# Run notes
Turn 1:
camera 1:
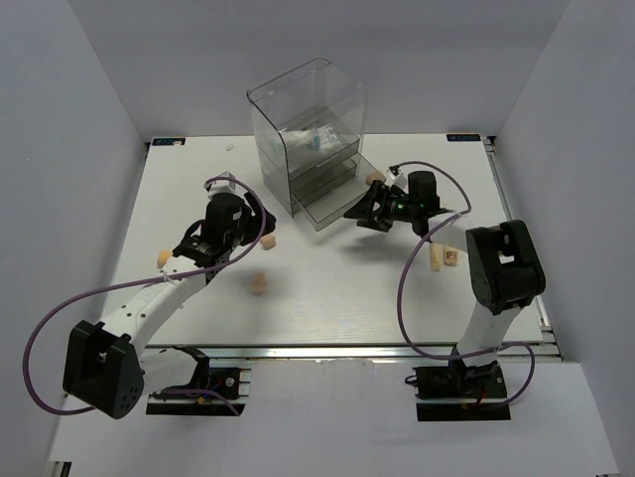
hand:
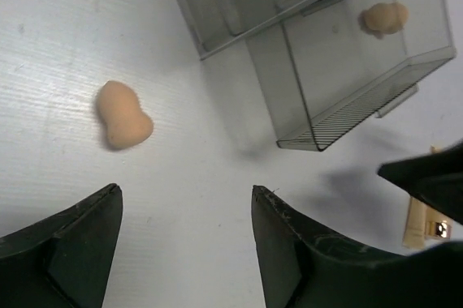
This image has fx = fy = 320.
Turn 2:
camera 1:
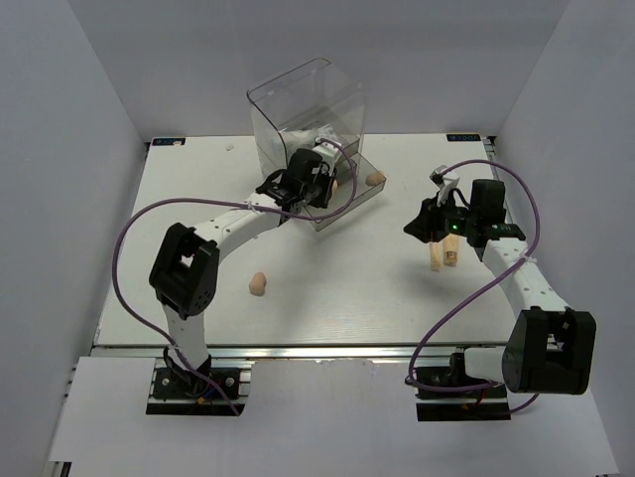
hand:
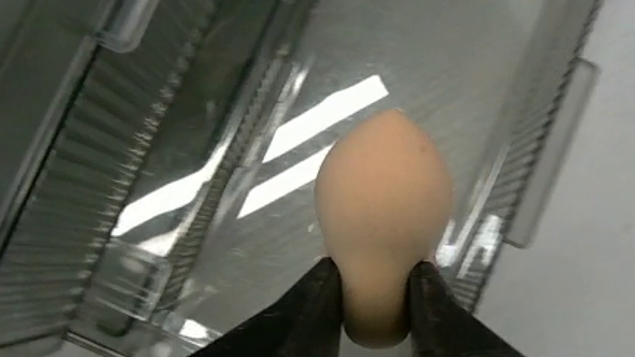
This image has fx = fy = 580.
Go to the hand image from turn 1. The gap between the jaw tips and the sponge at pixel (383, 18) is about 40.6cm.
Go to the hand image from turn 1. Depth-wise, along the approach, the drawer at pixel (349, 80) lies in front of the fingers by 26.2cm.
